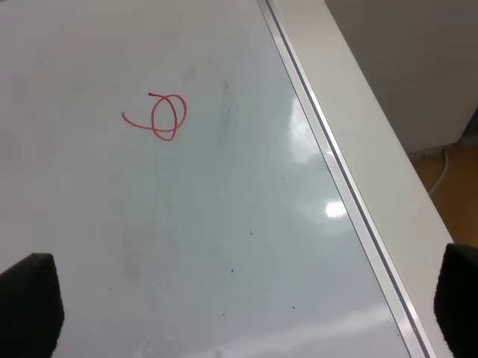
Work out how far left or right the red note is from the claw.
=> 3.3 inches to the left
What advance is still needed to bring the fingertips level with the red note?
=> 14.7 inches
